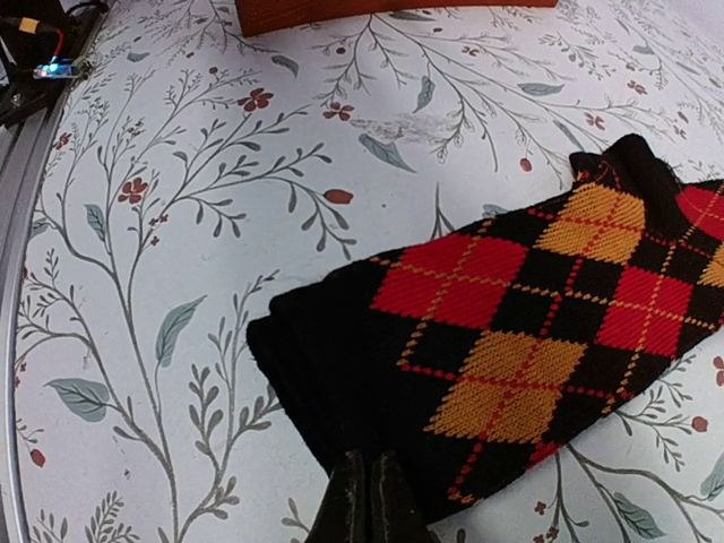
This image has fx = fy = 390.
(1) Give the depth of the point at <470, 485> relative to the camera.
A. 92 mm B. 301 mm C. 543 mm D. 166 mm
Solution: A.
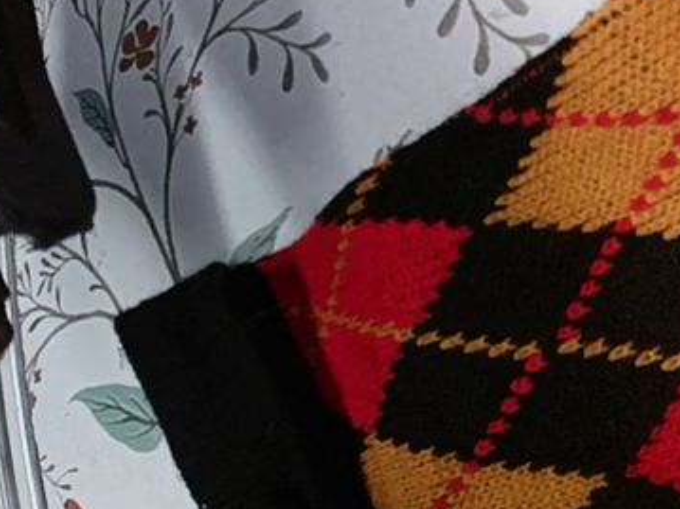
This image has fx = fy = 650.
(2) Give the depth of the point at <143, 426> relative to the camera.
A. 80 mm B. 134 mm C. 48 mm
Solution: B.
